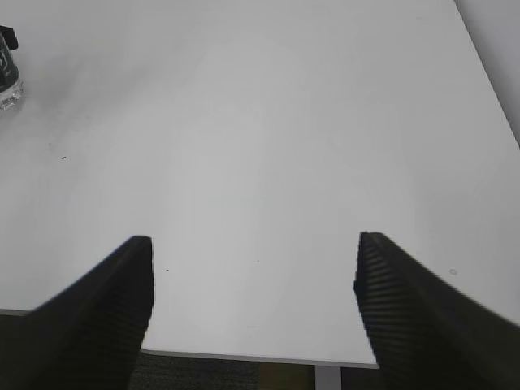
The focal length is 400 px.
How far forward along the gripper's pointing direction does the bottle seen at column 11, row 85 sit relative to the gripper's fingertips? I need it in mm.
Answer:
roughly 306 mm
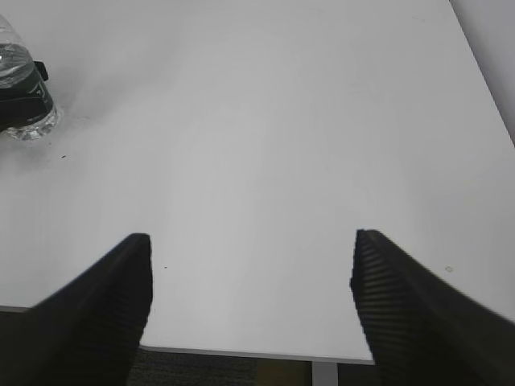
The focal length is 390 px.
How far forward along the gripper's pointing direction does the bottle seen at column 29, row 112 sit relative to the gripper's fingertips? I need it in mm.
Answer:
roughly 300 mm
